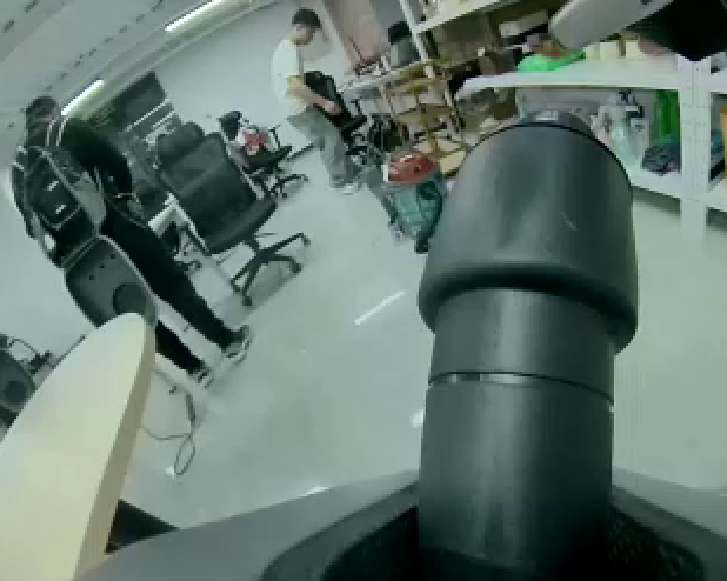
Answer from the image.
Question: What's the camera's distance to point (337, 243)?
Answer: 8.2 feet

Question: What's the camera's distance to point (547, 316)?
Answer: 0.3 feet

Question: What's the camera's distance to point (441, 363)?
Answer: 0.3 feet

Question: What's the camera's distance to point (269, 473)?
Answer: 4.1 feet

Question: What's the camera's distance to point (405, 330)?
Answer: 4.7 feet

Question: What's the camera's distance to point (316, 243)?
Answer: 8.9 feet

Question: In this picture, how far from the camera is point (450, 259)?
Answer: 0.3 feet

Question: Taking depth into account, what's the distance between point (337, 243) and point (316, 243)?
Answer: 0.9 feet

